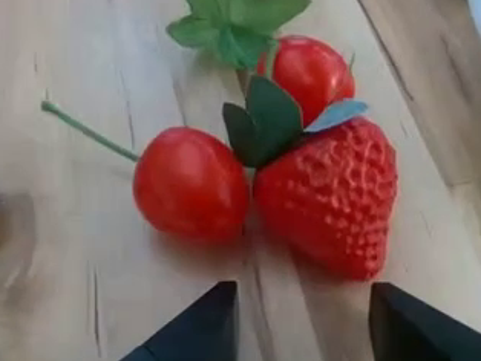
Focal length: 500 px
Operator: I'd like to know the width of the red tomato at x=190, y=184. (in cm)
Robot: About 2.5 centimetres, judging by the image.
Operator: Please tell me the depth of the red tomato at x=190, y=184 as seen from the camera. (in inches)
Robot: Estimated at 4.0 inches.
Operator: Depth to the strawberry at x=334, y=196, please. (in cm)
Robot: 10.2 centimetres or so.
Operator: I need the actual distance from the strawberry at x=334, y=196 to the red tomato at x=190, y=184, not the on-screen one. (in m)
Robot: Around 0.030 metres, point to point.
